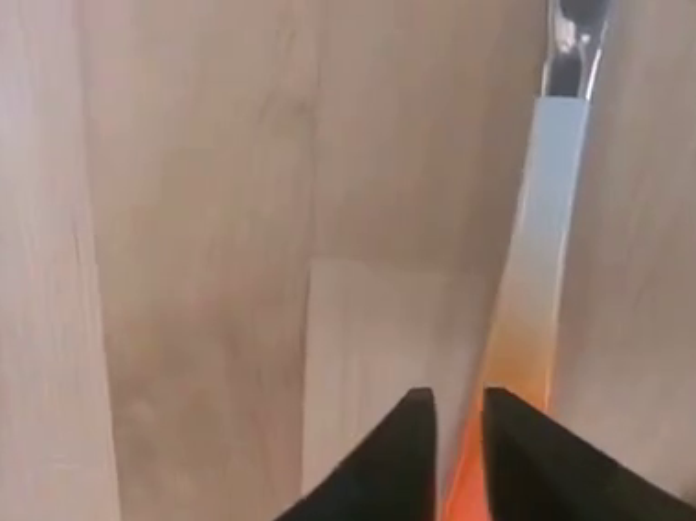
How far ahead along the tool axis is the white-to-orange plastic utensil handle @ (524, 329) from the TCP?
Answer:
0.4 in
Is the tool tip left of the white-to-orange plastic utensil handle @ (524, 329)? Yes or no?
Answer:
yes
